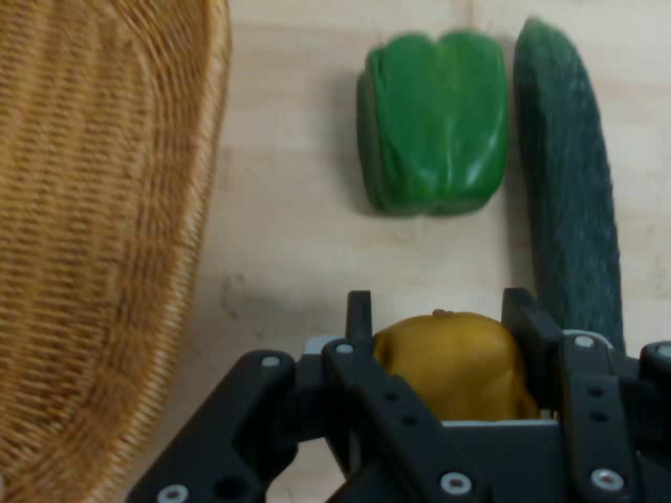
[request] How far does the spot at <179, 304> sit from the green pepper at <436, 122> (mm)? No need to be exact. If something is missing from the image, reply 'NOT_FOUND'.
[reply] roughly 137 millimeters
[request] Does this frame include the orange-yellow pepper? True or false?
[reply] true
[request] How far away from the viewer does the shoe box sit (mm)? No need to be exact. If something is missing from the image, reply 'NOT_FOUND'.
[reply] NOT_FOUND
[request] How far away from the viewer does the spot at <160, 80> sit (mm)? No need to be exact.
[reply] roughly 328 millimeters
[request] Where in the image do you see a wicker basket, and how far from the camera (in mm)? If something is missing from the image, reply 'NOT_FOUND'.
[reply] <95, 232>, 310 millimeters
